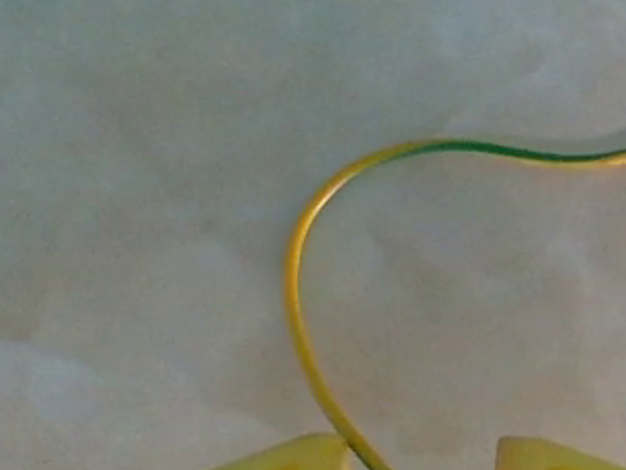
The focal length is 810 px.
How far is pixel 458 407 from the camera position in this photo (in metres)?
0.107

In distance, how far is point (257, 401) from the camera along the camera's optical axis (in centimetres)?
11.0

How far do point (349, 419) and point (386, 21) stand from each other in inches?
2.10

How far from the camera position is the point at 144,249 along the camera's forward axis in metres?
0.111

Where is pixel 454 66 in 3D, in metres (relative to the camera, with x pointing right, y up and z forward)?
(0.019, 0.023, 0.106)

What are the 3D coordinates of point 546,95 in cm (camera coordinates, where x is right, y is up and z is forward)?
(3.1, 1.9, 10.5)

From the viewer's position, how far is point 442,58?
106 mm

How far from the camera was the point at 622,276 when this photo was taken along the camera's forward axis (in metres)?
0.105

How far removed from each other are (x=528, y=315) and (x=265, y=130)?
4.3cm

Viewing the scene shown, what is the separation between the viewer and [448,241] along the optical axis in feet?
0.351

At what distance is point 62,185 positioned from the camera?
112mm

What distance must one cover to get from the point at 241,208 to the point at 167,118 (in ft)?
0.051

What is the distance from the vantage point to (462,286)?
0.107 metres

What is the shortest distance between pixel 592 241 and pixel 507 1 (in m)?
0.034

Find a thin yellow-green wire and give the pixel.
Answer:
(512,154)
